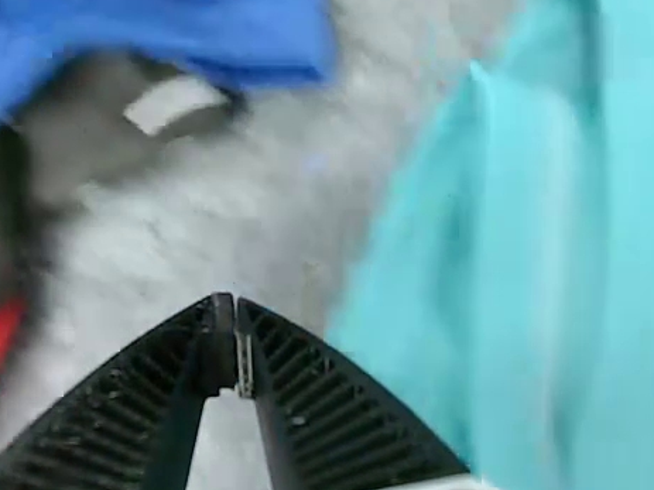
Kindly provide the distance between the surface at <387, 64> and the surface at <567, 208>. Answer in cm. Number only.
4.9
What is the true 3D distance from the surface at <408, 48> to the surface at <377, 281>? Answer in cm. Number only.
5.1
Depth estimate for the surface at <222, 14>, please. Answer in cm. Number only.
13.4
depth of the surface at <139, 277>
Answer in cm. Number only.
14.0
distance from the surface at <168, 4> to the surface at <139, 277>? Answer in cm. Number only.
6.0
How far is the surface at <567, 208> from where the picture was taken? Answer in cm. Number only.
14.4
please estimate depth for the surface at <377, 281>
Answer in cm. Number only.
14.4
